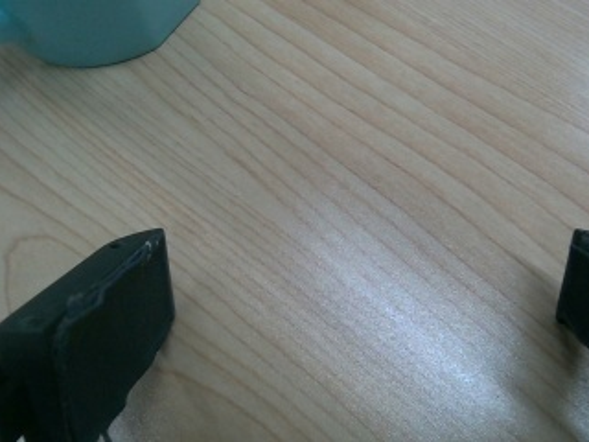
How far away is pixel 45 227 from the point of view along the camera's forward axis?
0.114 metres

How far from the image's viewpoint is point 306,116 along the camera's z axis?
124 mm

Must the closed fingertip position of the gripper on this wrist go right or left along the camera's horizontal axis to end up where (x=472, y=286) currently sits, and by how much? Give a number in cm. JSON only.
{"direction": "right", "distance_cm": 2.6}

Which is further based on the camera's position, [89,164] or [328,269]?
[89,164]

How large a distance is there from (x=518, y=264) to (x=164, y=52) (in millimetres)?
131

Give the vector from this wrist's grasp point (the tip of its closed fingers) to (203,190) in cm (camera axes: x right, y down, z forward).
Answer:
(-4.4, -1.5, 0.4)

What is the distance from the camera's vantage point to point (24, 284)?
10.7 cm

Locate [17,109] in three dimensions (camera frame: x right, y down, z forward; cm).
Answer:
(-8.8, -3.6, 13.5)

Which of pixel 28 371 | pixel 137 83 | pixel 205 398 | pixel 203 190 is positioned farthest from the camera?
pixel 137 83

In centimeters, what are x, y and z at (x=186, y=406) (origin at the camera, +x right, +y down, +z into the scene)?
(-2.4, 4.1, 9.1)

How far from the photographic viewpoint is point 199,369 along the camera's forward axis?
0.094 meters

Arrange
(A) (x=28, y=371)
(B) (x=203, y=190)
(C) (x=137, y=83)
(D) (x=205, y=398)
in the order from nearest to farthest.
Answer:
1. (A) (x=28, y=371)
2. (D) (x=205, y=398)
3. (B) (x=203, y=190)
4. (C) (x=137, y=83)

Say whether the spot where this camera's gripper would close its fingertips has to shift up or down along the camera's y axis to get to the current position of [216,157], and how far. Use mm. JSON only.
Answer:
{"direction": "up", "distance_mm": 25}

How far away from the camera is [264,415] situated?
0.290 feet

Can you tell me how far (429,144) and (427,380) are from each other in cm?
6.6

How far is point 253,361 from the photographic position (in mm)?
94

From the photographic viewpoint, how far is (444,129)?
0.388 ft

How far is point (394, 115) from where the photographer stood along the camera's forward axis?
122 millimetres

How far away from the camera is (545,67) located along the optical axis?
0.416 ft

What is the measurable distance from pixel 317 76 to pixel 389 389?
0.318 feet

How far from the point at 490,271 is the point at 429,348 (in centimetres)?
2.6

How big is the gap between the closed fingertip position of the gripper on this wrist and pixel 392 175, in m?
0.022

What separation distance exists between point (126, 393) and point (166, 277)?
0.072 ft

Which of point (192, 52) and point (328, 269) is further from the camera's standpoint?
point (192, 52)

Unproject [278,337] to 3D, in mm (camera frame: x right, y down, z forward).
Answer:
(-3, 28, 96)

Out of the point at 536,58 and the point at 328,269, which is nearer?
the point at 328,269

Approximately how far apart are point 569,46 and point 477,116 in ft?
0.160
